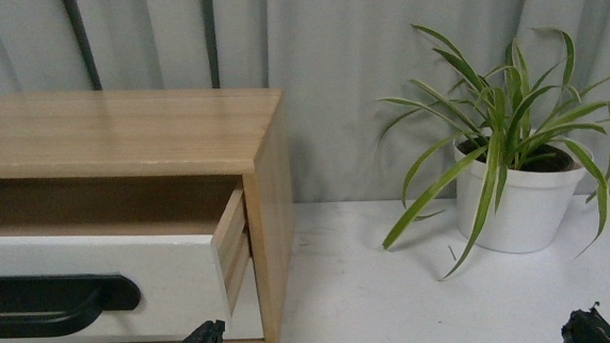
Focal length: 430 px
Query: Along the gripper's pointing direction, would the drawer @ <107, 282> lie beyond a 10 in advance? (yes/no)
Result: No.
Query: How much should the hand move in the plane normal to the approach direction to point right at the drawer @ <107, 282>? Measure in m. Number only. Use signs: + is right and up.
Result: [-0.154, -0.090]
